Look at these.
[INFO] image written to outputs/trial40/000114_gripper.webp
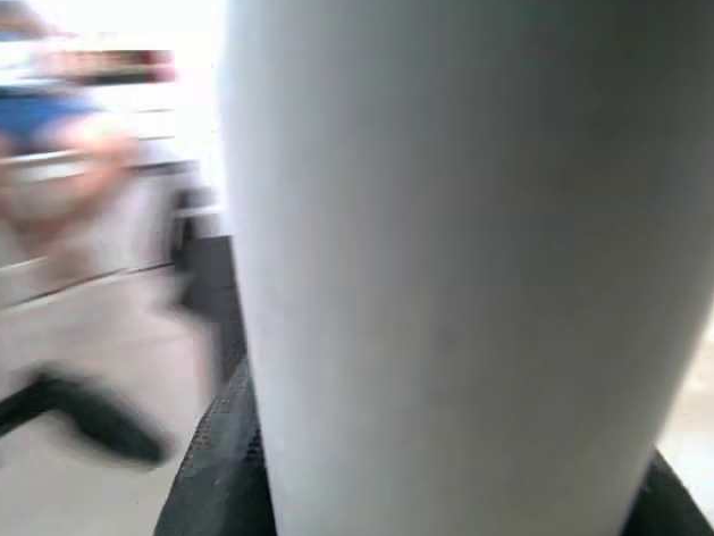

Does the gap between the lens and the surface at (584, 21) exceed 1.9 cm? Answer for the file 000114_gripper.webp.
Yes.
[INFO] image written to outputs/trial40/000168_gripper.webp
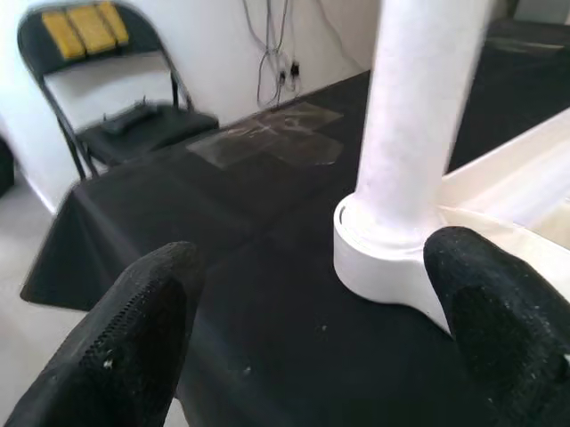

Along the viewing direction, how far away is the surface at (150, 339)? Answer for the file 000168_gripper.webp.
Around 6.7 cm.
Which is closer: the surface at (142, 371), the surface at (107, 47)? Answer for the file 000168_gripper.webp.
The surface at (142, 371).
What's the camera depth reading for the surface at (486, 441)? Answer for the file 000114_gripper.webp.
Around 5.2 cm.
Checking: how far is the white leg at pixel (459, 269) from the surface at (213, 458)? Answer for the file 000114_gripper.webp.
Around 4.2 cm.
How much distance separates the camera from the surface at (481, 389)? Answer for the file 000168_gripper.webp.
Around 7.4 cm.
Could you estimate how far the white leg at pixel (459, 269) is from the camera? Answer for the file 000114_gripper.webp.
Around 4.6 cm.
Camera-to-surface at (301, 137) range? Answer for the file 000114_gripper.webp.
Around 4.8 cm.
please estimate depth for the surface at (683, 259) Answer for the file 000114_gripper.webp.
Around 4.7 cm.
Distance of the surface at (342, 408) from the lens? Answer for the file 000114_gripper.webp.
Around 5.4 cm.
